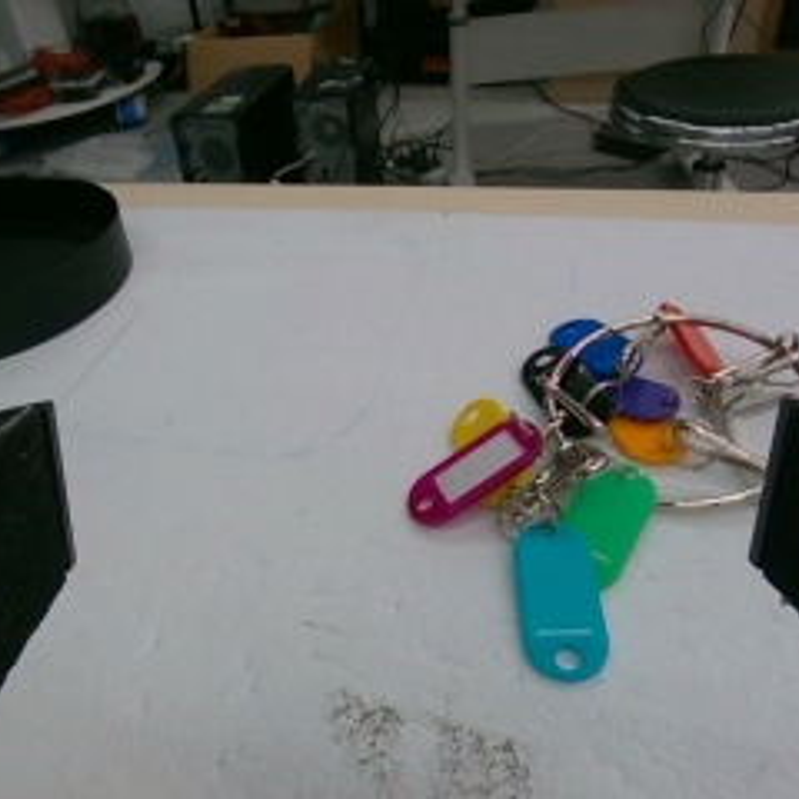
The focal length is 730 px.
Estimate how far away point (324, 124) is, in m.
1.722
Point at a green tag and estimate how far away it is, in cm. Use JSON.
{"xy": [614, 497], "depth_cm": 21.8}
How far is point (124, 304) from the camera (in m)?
0.365
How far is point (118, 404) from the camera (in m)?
0.299
